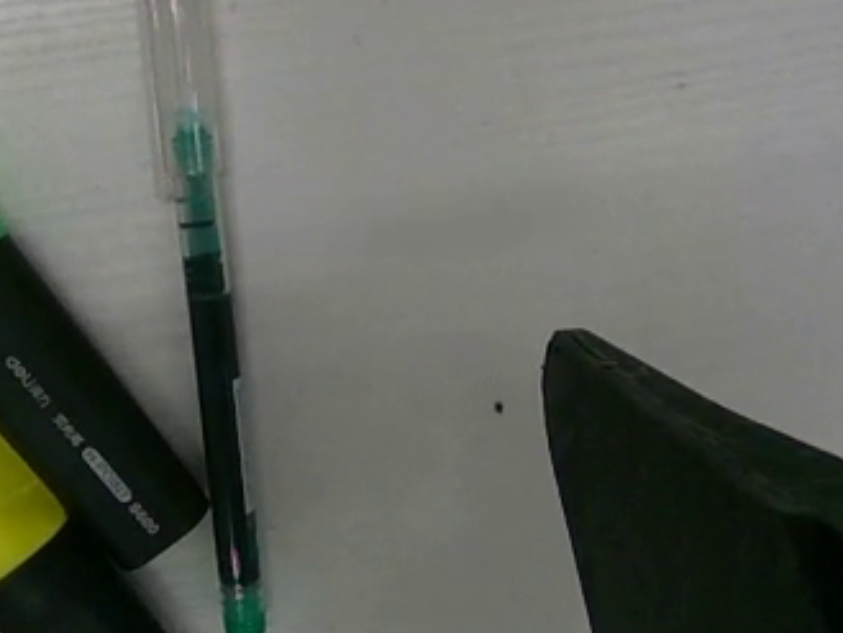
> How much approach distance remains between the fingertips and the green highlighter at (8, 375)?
about 2.3 centimetres
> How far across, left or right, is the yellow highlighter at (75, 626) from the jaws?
left: 3.6 centimetres
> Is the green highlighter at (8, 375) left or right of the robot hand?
left
